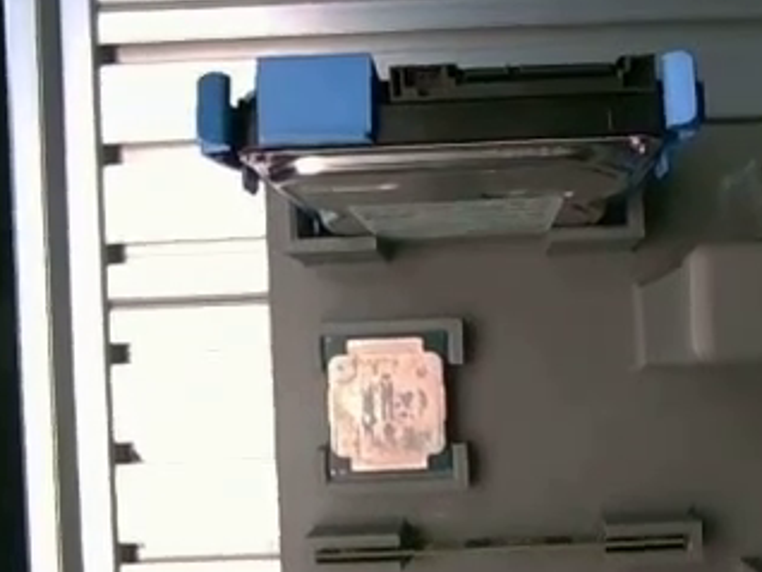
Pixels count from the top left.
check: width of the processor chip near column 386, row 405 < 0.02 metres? No.
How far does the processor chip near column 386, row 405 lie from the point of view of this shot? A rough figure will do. Roughly 14 inches.
